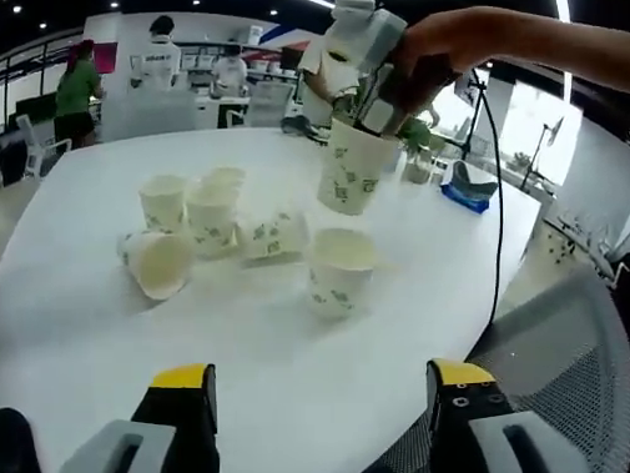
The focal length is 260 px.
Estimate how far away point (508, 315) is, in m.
0.301
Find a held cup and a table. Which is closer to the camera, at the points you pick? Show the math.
Held cup: at (349, 170), depth ≈ 24.6 cm
Table: at (101, 330), depth ≈ 19.4 cm
Depths: 19.4 < 24.6
Closer: table
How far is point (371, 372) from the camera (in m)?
0.234
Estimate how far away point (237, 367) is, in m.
0.213
